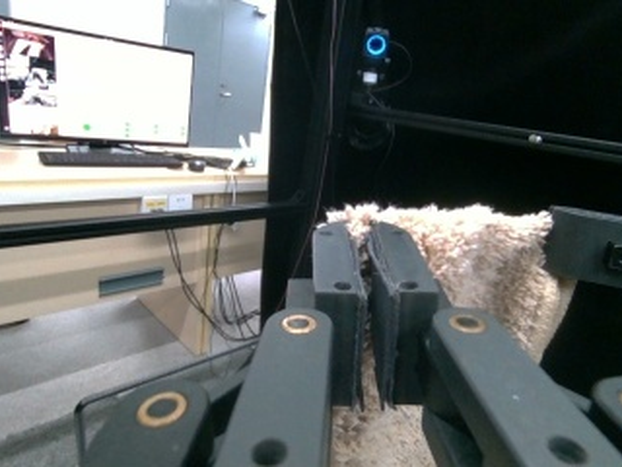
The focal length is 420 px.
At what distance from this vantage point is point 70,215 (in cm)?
117.4

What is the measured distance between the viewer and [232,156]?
1.801 metres

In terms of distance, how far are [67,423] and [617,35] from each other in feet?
5.681

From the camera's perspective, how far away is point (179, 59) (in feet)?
5.143

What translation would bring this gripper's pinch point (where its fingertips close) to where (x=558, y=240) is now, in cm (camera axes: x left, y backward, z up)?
(-7.9, -3.8, 0.5)

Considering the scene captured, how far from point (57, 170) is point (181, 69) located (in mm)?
615

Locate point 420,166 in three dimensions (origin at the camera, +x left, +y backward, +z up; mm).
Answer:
(-320, -1228, 196)

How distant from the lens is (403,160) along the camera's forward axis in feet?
4.168

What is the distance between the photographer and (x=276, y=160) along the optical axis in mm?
1316

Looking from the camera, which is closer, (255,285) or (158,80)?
(158,80)

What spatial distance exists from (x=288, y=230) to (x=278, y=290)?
0.235 m

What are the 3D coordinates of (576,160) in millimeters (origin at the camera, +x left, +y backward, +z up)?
(-589, -926, 162)

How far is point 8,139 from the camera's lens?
4.441 feet

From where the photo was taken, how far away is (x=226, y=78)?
455.2 cm

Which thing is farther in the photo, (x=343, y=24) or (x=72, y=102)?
(x=72, y=102)

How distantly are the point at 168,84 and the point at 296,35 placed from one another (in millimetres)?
625

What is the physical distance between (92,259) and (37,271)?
14.5 centimetres

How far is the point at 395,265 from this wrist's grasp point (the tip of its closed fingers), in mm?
25

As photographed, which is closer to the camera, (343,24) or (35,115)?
(343,24)

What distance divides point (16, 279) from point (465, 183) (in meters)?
1.263

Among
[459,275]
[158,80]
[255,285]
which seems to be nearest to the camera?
[459,275]

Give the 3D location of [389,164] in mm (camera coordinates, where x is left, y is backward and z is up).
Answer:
(-244, -1308, 214)

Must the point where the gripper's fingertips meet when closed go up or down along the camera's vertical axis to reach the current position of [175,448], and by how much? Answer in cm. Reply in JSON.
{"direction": "down", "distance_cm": 1.8}

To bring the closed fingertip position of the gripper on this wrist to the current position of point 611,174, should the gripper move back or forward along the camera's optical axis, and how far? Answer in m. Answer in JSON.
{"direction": "forward", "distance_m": 0.768}

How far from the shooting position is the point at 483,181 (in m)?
1.096

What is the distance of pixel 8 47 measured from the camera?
1267mm

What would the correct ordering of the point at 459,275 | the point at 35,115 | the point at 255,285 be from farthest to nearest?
the point at 255,285
the point at 35,115
the point at 459,275
